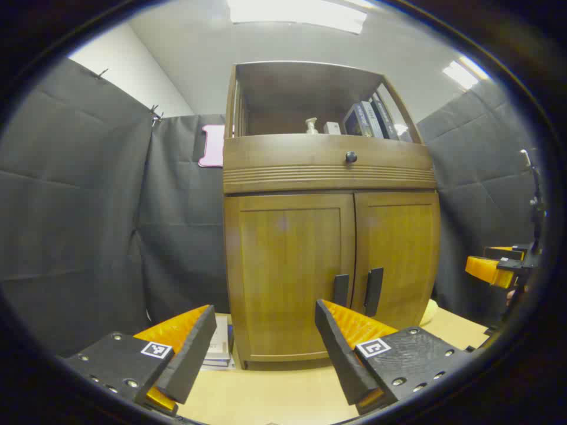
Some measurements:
Point column 244, row 260 is at a depth of 41.4 cm.
Checking point column 289, row 116 against point column 296, row 334, the farther from the camera turns out to be point column 289, row 116.
Point column 195, row 94 sits 168.7 cm from the camera.
